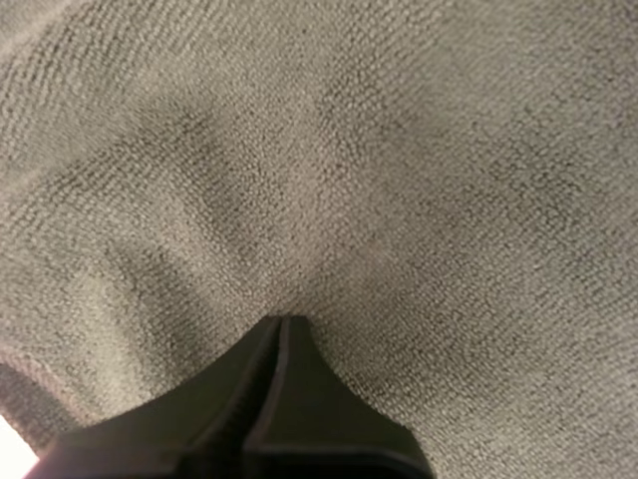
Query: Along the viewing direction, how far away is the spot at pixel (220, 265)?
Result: 16.4 cm
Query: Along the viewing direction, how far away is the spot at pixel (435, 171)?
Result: 10.6 cm
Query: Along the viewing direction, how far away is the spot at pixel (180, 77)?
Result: 15.6 cm
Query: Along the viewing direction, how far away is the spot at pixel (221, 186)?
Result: 15.9 cm
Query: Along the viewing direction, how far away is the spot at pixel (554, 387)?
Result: 11.0 cm
